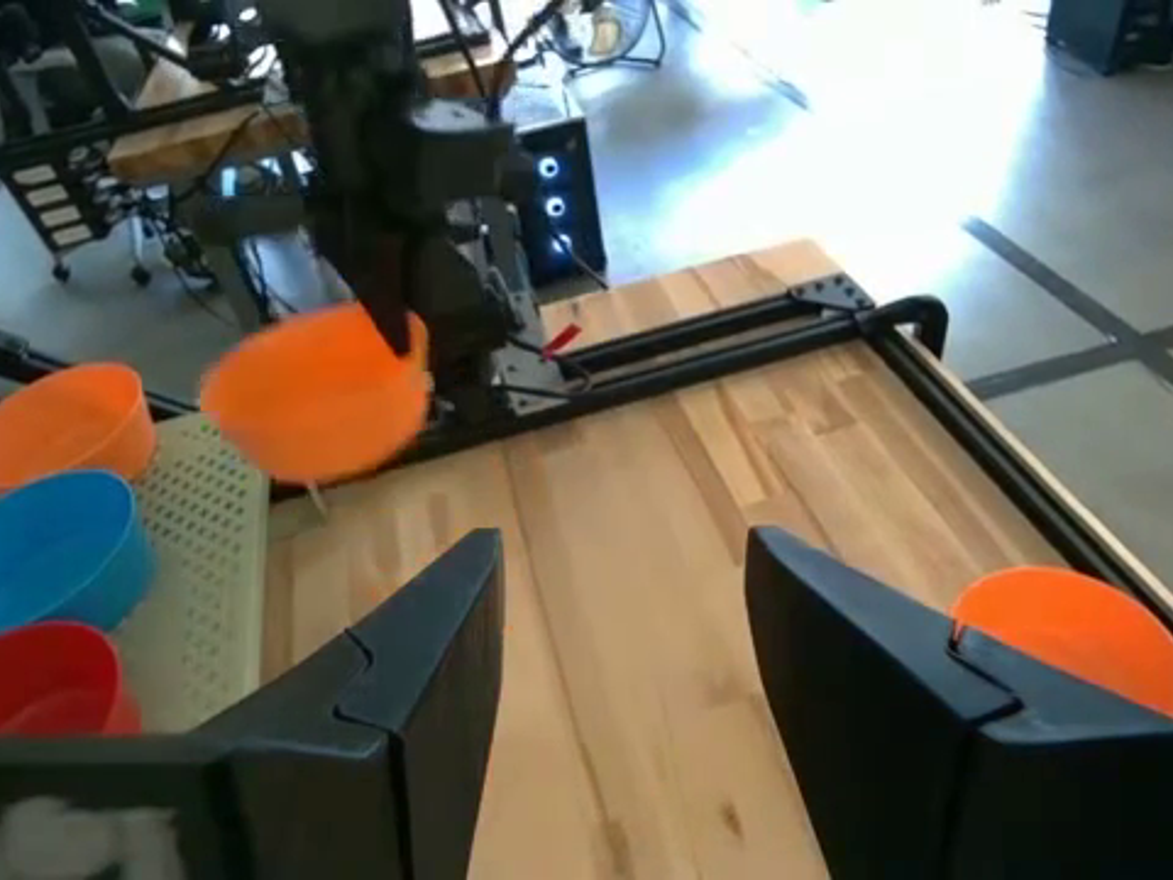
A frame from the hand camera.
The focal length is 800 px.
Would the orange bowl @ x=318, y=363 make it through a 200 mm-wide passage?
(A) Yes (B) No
A
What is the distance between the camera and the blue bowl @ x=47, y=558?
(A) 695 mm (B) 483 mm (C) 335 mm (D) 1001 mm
B
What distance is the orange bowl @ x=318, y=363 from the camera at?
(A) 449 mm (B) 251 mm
A
